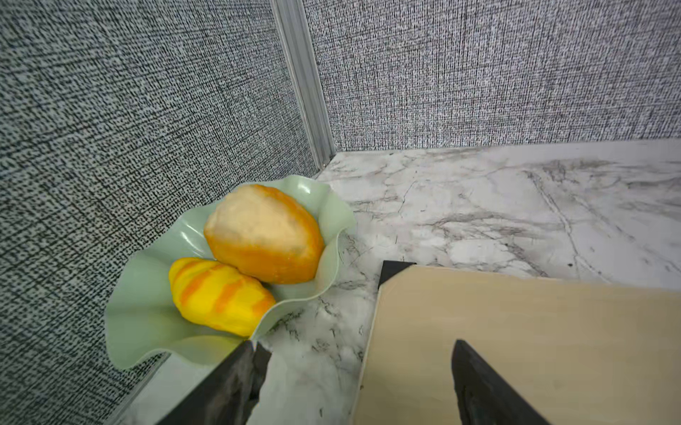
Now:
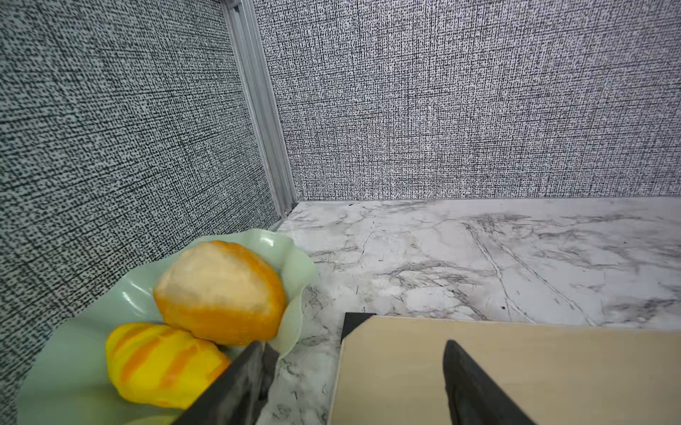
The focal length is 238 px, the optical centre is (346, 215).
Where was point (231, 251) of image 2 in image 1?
[269, 195]
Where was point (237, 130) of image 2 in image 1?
[273, 75]
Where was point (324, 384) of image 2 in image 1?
[361, 325]
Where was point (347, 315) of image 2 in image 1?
[385, 263]
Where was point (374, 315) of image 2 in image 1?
[413, 264]
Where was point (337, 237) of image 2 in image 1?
[376, 187]
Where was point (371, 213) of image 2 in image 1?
[413, 162]
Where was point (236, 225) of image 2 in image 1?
[276, 175]
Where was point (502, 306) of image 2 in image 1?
[569, 263]
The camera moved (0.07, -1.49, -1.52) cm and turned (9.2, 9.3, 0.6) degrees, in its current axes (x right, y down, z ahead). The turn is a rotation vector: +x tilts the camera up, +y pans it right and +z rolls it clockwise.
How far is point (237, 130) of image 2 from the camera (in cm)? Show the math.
Match in image 1: (273, 75)
Lens distortion: small, but non-square pixels can throw off triangulation
Depth by eye ≈ 42.9 cm
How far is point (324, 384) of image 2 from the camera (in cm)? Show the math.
Match in image 1: (361, 325)
Lens distortion: small, but non-square pixels can throw off triangulation
Depth by eye ≈ 20.2 cm
